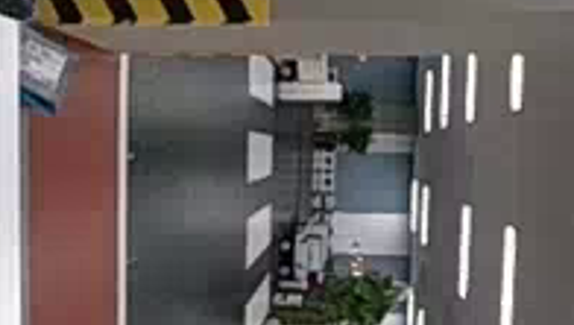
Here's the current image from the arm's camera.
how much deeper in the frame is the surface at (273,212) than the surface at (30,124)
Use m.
6.55 meters.
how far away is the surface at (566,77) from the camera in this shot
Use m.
4.84 meters.
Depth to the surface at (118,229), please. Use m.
3.12 meters.
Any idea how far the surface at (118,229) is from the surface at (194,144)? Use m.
1.50 meters.
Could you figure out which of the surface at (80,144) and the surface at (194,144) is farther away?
The surface at (194,144).
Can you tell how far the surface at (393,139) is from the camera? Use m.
12.76 meters.
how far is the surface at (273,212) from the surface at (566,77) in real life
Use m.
4.76 meters.
